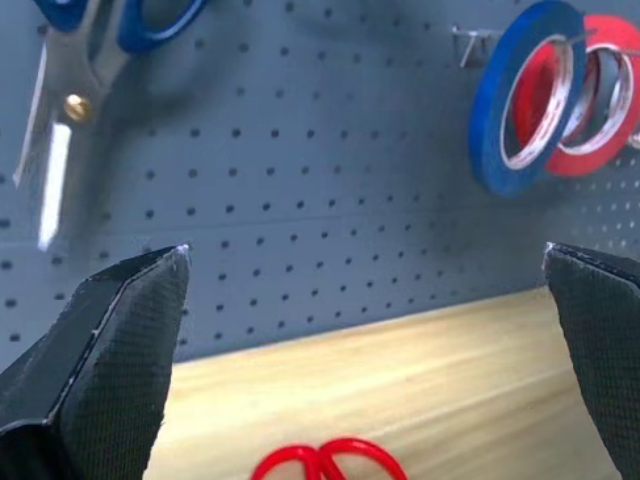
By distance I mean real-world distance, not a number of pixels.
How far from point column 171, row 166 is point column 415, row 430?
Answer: 230 millimeters.
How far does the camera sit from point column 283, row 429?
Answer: 327 millimeters.
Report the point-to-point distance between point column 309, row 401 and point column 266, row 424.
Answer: 35 millimeters.
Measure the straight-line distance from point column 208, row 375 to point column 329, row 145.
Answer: 176 millimeters.
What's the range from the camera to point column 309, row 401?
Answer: 350 millimeters.
